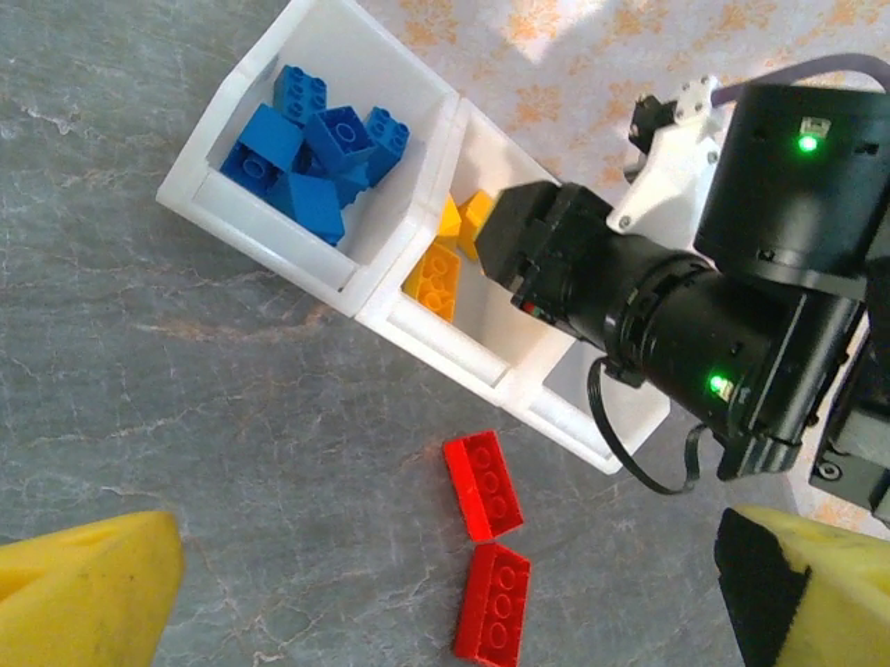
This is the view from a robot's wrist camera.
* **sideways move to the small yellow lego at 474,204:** Right: 0.022 meters
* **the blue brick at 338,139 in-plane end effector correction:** Left: 0.065 meters, then up: 0.035 meters
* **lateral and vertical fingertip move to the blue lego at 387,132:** Left: 0.042 meters, then up: 0.033 meters
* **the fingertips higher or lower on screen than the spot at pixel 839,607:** Higher
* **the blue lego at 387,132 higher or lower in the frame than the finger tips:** Higher
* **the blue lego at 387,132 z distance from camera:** 0.383 meters
